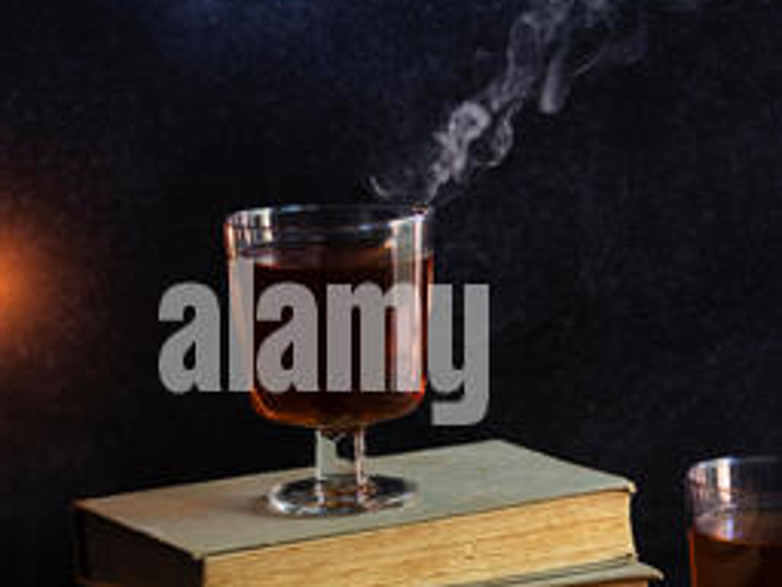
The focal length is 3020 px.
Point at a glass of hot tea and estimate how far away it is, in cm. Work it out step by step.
Position in the image: (334, 334)
Edge pixels: (325, 206), (343, 512)
Apparent size = √((343 - 325)² + (512 - 206)²) = 307 px
Physical size ≈ 11.3 cm
Depth = focal length · physical size / apparent size = 3020 · 11.3 / 307 = 111.2 cm
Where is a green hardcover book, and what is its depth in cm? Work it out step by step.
Position in the image: (355, 551)
Edge pixels: (80, 564), (624, 509)
Apparent size = √((624 - 80)² + (564 - 509)²) = 547 px
Physical size ≈ 19.7 cm
Depth = focal length · physical size / apparent size = 3020 · 19.7 / 547 = 108.8 cm
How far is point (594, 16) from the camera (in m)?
1.28
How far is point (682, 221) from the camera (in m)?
1.30
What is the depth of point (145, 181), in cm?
126.4
